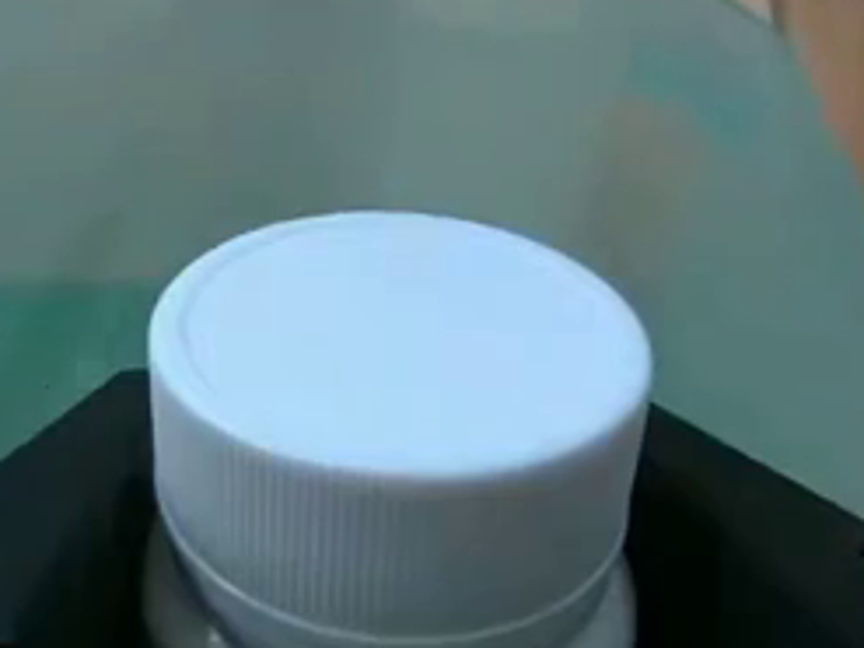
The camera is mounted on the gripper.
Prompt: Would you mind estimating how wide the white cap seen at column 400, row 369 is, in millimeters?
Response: 32

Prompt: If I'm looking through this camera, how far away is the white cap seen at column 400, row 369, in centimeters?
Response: 7.7

